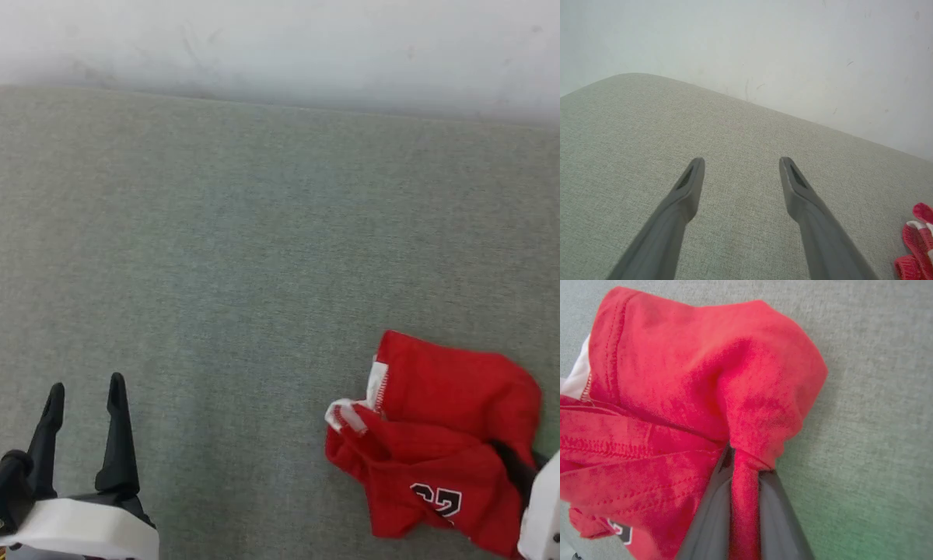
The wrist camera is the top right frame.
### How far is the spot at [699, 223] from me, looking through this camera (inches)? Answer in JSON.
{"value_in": 7.3}

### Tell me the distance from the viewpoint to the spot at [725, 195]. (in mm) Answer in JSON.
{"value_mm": 211}

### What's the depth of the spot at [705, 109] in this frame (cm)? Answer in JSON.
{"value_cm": 35.1}

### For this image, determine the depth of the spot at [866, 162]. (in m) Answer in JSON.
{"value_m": 0.304}

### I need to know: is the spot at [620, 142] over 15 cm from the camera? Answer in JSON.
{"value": true}

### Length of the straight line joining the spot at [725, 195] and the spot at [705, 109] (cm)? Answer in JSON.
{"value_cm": 18.9}

